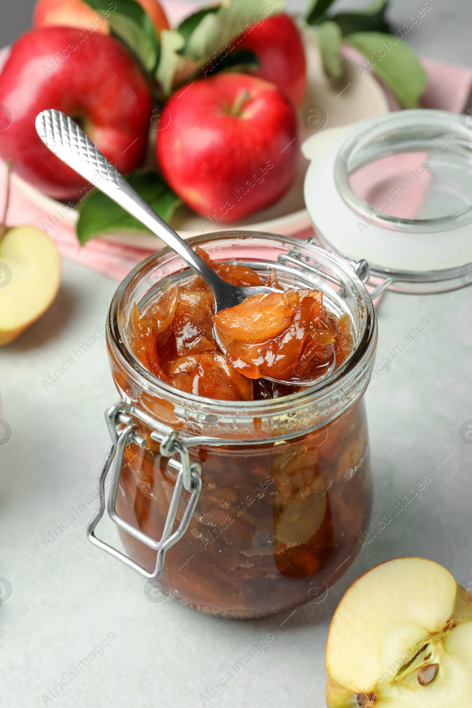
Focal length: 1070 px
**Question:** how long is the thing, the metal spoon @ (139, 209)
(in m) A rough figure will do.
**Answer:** 0.14 m

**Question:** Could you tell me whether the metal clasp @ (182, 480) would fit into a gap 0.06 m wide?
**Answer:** yes

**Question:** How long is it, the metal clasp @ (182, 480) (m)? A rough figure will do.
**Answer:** 0.05 m

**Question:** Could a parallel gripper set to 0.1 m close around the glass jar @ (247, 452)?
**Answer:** yes

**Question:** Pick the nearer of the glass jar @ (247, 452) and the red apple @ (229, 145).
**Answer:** the glass jar

